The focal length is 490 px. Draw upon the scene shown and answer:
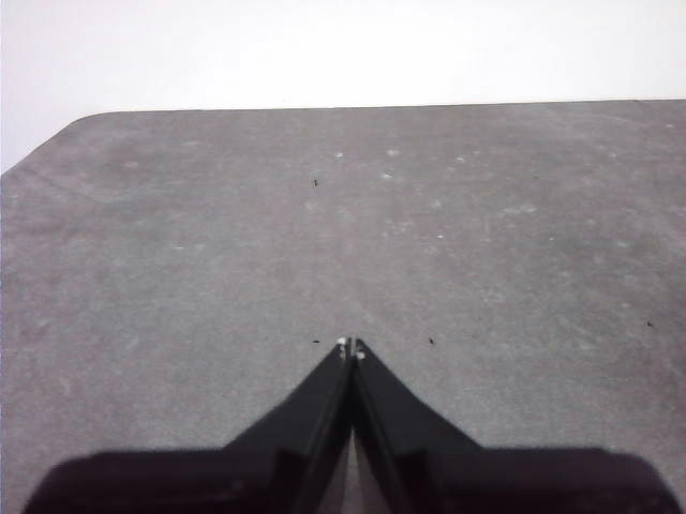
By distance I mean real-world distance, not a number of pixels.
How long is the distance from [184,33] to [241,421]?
60.2 centimetres

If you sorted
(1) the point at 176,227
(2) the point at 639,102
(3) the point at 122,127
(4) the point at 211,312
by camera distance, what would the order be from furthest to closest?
(2) the point at 639,102, (3) the point at 122,127, (1) the point at 176,227, (4) the point at 211,312

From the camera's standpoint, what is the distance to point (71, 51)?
67.6 centimetres

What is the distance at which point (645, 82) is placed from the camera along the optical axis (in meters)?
0.772

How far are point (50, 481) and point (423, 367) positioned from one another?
0.251m

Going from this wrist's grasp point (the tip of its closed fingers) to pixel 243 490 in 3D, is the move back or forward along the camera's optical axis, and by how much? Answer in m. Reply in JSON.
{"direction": "back", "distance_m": 0.081}

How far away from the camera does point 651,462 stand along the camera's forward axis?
237mm

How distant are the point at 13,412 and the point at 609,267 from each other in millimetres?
407

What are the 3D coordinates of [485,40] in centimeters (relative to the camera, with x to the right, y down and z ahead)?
(19.6, -31.8, 71.5)

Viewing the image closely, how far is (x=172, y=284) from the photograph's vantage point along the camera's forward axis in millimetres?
359

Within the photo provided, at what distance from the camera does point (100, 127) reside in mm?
665

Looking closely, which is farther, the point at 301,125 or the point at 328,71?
the point at 328,71

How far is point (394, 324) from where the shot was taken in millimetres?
322

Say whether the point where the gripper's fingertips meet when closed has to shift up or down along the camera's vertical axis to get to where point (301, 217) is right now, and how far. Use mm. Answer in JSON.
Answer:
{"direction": "up", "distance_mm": 64}

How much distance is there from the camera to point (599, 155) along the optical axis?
0.578 m

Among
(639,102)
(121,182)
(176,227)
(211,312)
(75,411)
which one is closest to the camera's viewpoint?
(75,411)

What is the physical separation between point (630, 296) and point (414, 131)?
1.251 ft

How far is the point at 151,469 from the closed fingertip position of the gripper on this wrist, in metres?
0.081

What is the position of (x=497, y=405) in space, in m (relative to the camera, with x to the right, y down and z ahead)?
(0.080, 0.081, 0.266)

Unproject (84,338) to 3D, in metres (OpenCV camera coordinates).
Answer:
(-0.169, 0.052, 0.311)

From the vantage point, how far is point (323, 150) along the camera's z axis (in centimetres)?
59.4

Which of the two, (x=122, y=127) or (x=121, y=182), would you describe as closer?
(x=121, y=182)

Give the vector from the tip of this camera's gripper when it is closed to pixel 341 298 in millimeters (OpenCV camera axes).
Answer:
(-7, 2, 214)

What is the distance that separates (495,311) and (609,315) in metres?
0.075

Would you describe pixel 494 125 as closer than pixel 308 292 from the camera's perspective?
No

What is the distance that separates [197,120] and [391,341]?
0.515m

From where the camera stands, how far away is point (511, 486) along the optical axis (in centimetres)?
5.2
